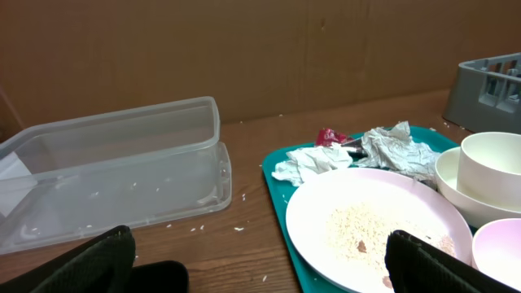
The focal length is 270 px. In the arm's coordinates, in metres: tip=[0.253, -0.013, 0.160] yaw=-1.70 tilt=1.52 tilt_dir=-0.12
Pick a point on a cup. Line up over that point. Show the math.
Cup: at (489, 172)
Going straight down, the gripper lands: below the picture
Gap right in the picture ≈ 0.211 m
Gap up in the picture ≈ 0.141 m
Picture right, in the arm's axes = (cos(yaw), sin(yaw)) = (cos(-1.70), sin(-1.70)) = (-0.129, -0.992)
Picture up, in the arm's axes = (-sin(yaw), cos(yaw)) = (0.992, -0.129)
Move = gap right × picture right + gap up × picture up = 0.211 × (-0.129, -0.992) + 0.141 × (0.992, -0.129) = (0.113, -0.228) m
Target = tip + move = (0.253, -0.013) + (0.113, -0.228) = (0.366, -0.241) m
Distance to move = √(0.113² + (-0.228)²) = 0.254 m
Lined up before the move (within 0.02 m)? 0.254 ≥ 0.02, so no
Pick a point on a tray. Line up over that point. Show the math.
Tray: at (281, 190)
Going straight down, the gripper lands: below the picture
Gap right in the picture ≈ 0.013 m
Gap up in the picture ≈ 0.237 m
Picture right, in the arm's axes = (cos(yaw), sin(yaw)) = (cos(-1.70), sin(-1.70)) = (-0.129, -0.992)
Picture up, in the arm's axes = (-sin(yaw), cos(yaw)) = (0.992, -0.129)
Move = gap right × picture right + gap up × picture up = 0.013 × (-0.129, -0.992) + 0.237 × (0.992, -0.129) = (0.233, -0.043) m
Target = tip + move = (0.253, -0.013) + (0.233, -0.043) = (0.486, -0.056) m
Distance to move = √(0.233² + (-0.043)²) = 0.237 m
Lined up before the move (within 0.02 m)? 0.237 ≥ 0.02, so no
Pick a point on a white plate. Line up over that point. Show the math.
White plate: at (339, 188)
Going straight down, the gripper lands: below the picture
Gap right in the picture ≈ 0.090 m
Gap up in the picture ≈ 0.220 m
Picture right, in the arm's axes = (cos(yaw), sin(yaw)) = (cos(-1.70), sin(-1.70)) = (-0.129, -0.992)
Picture up, in the arm's axes = (-sin(yaw), cos(yaw)) = (0.992, -0.129)
Move = gap right × picture right + gap up × picture up = 0.090 × (-0.129, -0.992) + 0.220 × (0.992, -0.129) = (0.207, -0.118) m
Target = tip + move = (0.253, -0.013) + (0.207, -0.118) = (0.460, -0.131) m
Distance to move = √(0.207² + (-0.118)²) = 0.238 m
Lined up before the move (within 0.02 m)? 0.238 ≥ 0.02, so no
